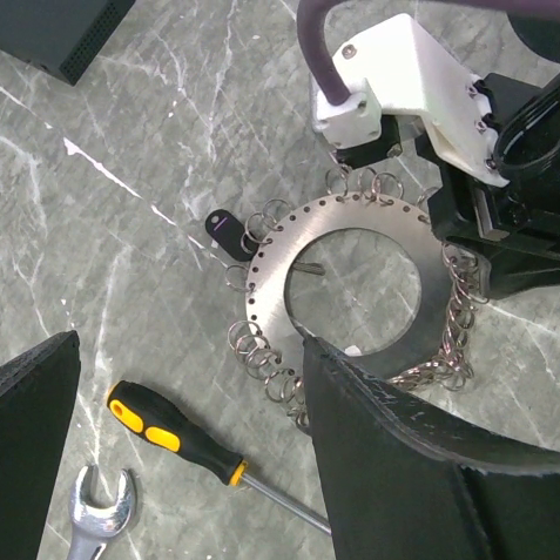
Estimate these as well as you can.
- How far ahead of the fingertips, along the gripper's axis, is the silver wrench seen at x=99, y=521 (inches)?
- 0.3 inches.
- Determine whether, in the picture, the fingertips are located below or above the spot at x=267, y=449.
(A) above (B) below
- A
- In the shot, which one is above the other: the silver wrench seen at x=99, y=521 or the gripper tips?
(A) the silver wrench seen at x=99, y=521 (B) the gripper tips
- B
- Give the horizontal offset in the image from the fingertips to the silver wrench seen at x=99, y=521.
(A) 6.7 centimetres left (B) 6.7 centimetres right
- A
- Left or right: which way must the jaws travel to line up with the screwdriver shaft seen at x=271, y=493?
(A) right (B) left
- A
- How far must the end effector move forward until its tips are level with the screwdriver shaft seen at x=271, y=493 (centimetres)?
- 1.5 centimetres.
